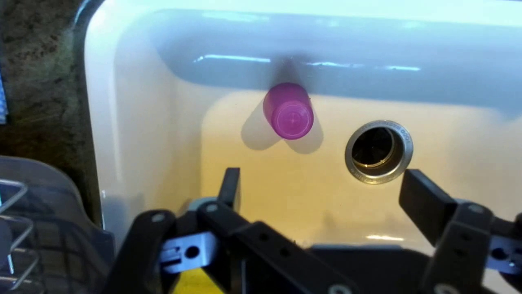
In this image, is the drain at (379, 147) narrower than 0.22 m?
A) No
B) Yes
B
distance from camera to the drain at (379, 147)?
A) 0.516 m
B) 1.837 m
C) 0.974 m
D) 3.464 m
A
